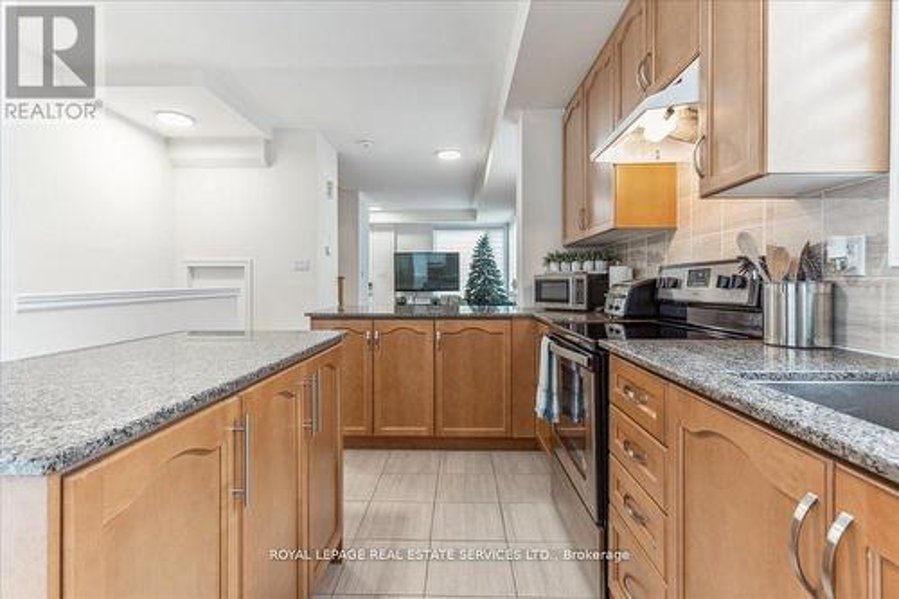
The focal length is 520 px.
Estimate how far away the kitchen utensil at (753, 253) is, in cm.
150.6
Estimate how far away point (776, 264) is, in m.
1.53
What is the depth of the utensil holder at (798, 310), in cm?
140.7
